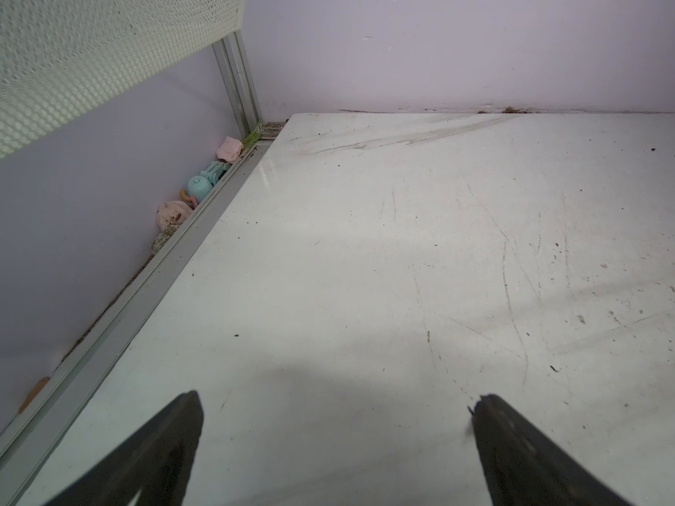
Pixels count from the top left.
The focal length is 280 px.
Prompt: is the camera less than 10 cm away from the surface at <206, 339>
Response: No

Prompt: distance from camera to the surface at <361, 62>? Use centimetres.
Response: ~37.3 cm

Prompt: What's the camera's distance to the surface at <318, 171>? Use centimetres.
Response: ~32.0 cm

